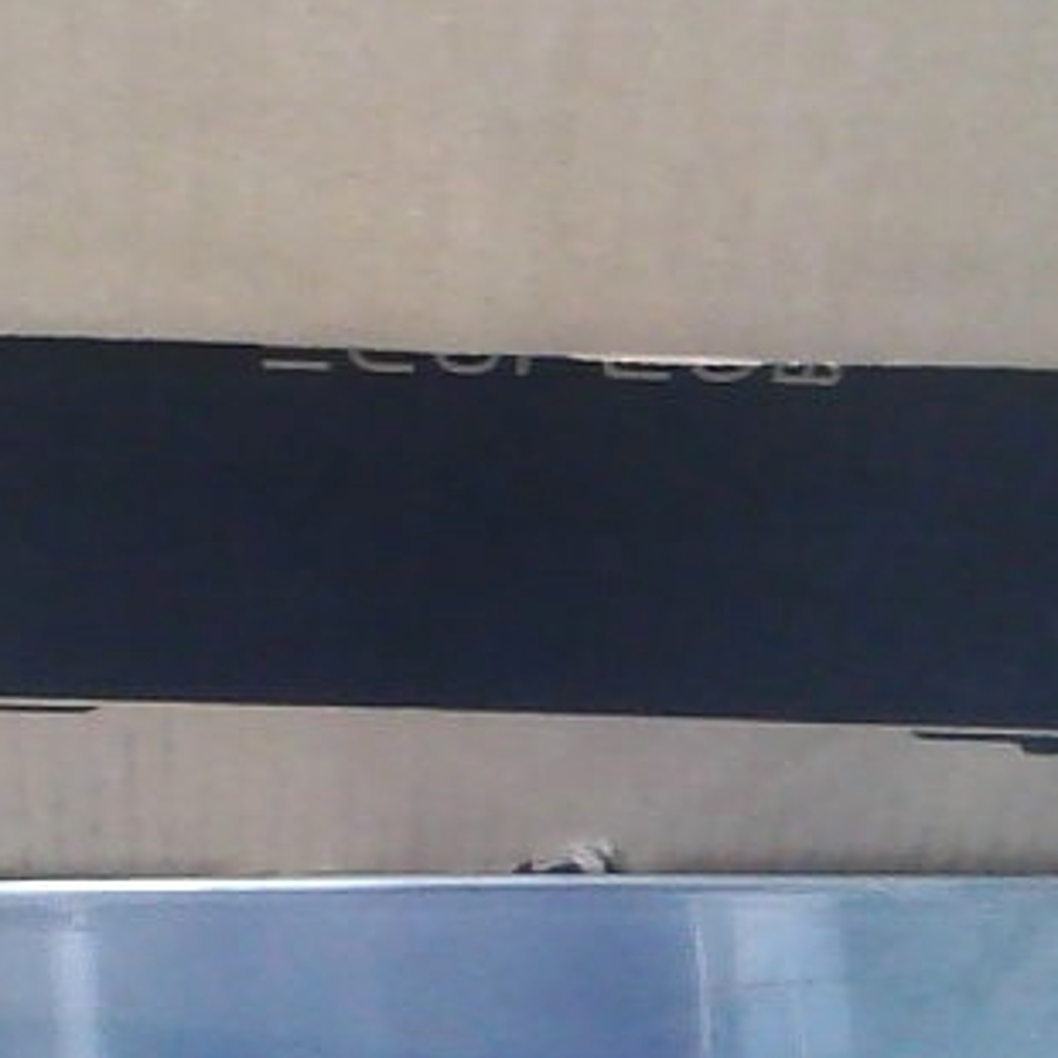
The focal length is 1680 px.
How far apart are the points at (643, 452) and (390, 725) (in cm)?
6.5
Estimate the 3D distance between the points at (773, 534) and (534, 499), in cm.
3.8
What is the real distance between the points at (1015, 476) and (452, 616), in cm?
8.7
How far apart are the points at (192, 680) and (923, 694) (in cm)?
11.9
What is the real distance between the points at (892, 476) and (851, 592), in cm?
2.2
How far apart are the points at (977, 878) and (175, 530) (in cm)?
15.4
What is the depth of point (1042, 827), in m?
0.289
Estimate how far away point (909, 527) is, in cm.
25.7
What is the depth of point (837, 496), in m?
0.253
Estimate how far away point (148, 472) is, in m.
0.251
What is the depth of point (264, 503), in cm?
25.5
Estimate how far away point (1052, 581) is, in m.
0.262
